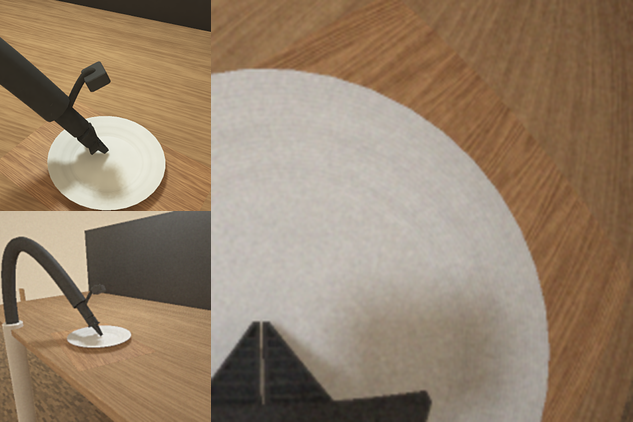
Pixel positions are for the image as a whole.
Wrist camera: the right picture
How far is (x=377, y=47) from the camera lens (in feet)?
0.77

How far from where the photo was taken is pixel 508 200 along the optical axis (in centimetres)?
24.6

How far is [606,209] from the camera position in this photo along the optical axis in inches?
11.91

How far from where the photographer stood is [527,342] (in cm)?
20.0

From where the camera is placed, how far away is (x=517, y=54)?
31.3 centimetres

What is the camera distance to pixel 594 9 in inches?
17.99

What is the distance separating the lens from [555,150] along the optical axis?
0.29 m

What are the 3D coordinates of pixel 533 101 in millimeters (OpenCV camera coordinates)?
(83, -74, 298)

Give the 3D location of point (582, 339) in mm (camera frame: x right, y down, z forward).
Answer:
(102, 75, 246)

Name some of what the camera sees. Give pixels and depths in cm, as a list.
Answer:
- plate [286, 247]: 16.3 cm

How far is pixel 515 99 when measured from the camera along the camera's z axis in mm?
287
